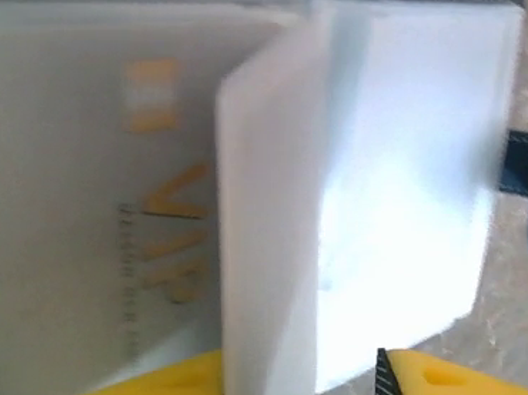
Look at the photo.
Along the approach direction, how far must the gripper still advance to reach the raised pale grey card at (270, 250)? 1.4 centimeters along the approach axis.
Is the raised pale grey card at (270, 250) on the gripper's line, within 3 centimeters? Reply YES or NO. YES
